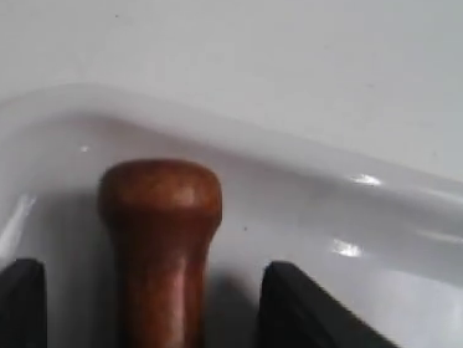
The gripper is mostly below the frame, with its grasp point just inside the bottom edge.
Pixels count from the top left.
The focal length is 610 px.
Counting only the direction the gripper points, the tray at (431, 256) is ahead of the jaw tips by 0.02m.
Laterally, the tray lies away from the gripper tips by 0.06m right.
